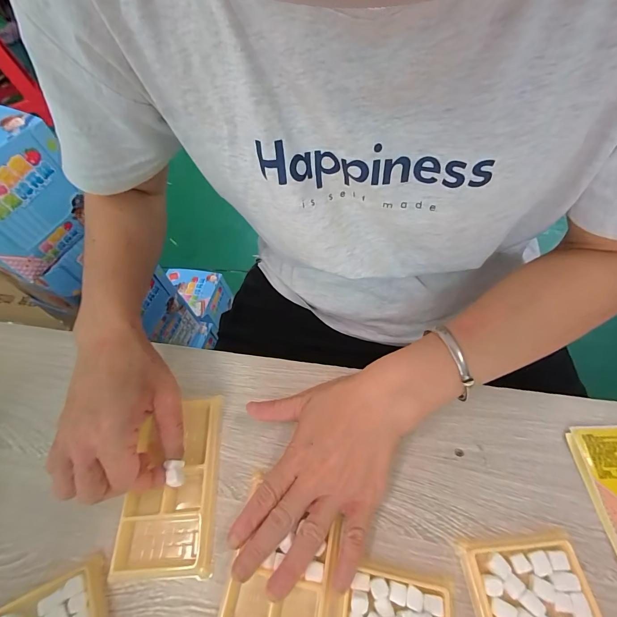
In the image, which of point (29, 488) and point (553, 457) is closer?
point (553, 457)

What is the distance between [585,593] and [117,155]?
46.4cm

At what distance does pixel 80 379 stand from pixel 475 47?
12.71 inches

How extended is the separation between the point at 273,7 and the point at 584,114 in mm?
164

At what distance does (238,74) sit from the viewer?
179 millimetres

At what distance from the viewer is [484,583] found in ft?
0.730

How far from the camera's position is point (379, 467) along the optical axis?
0.792ft

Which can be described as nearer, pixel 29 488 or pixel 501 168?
pixel 501 168

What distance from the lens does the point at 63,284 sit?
1.506 ft

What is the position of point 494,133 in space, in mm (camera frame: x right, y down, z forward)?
(100, -94, 178)

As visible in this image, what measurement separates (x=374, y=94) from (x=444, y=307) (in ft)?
0.726

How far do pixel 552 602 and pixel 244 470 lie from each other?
0.233m

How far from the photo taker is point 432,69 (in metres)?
0.167

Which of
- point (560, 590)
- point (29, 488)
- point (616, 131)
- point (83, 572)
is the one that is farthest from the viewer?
point (29, 488)

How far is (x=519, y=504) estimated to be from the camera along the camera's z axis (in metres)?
0.251

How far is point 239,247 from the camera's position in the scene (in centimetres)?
143.7

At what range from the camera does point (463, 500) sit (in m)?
0.258

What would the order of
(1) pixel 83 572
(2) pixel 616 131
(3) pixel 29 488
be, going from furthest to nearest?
(3) pixel 29 488
(1) pixel 83 572
(2) pixel 616 131

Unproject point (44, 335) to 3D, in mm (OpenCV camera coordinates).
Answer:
(-316, 32, 396)

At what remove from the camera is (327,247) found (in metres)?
0.251

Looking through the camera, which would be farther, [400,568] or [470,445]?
[470,445]

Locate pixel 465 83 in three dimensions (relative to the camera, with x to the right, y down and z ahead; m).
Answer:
(0.080, -0.114, 0.168)

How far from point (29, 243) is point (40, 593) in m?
0.354
